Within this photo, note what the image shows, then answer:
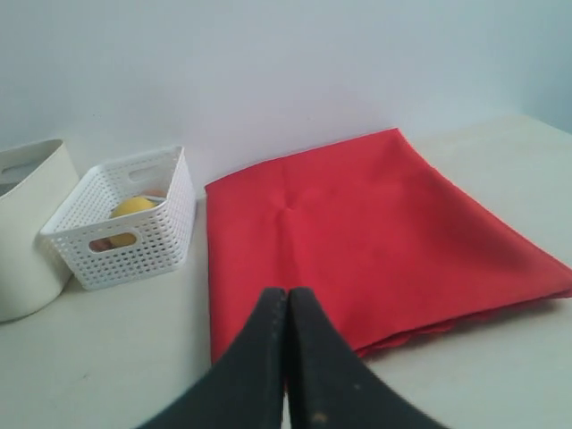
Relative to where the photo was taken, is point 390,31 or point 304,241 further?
point 390,31

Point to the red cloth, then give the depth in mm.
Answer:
[366,232], 502 mm

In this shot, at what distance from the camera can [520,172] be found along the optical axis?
0.560m

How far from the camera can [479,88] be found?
0.695 metres

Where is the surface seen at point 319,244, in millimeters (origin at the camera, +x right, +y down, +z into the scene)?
(40, 53, 501)

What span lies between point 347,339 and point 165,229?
0.251 metres

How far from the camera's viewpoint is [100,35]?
59.3 cm

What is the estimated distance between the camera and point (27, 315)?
1.665ft

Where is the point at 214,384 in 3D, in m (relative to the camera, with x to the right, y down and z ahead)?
(-0.011, 0.030, 0.072)

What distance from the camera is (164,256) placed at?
522mm

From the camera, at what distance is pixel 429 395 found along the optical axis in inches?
12.41

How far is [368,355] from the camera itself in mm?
357

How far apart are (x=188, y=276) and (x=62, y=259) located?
0.538ft

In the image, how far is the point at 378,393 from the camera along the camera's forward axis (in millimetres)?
70

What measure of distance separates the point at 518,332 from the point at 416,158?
1.015 feet

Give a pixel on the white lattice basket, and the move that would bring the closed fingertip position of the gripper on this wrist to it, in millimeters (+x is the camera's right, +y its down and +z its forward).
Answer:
[125,232], offset (-182, 6, 382)

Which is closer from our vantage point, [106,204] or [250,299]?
[250,299]

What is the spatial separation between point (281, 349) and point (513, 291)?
330 mm
